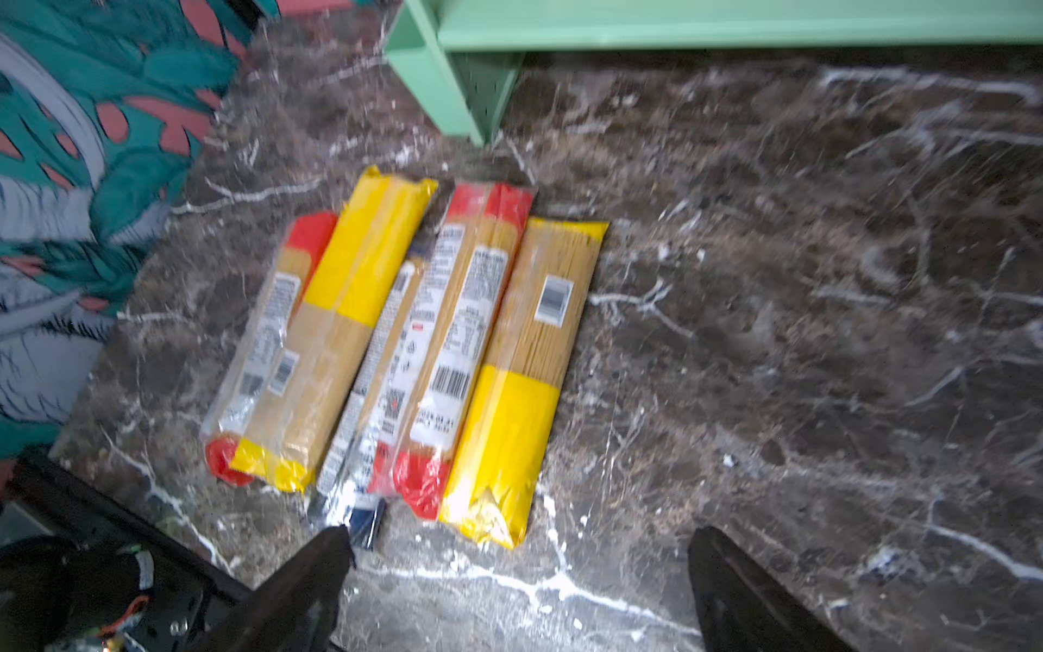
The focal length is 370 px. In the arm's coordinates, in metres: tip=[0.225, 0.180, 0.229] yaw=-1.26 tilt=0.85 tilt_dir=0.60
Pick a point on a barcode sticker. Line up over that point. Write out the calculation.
Barcode sticker: at (552, 308)
Where the gripper would land: (598, 499)
Error right in the image ≈ -0.024 m
Error up in the image ≈ 0.140 m
Image right, in the arm's axes = (cos(yaw), sin(yaw)) = (cos(-1.26), sin(-1.26)) = (0.306, -0.952)
Image up, in the arm's axes = (-sin(yaw), cos(yaw)) = (0.952, 0.306)
Move = error right × image right + error up × image up = -0.024 × (0.306, -0.952) + 0.140 × (0.952, 0.306) = (0.126, 0.066) m
New position = tip + move = (0.225, 0.180) + (0.126, 0.066) = (0.351, 0.246) m
Length of the move = √(0.126² + 0.066²) = 0.142 m
Already lined up (within 0.02 m)? 0.142 ≥ 0.02, so no
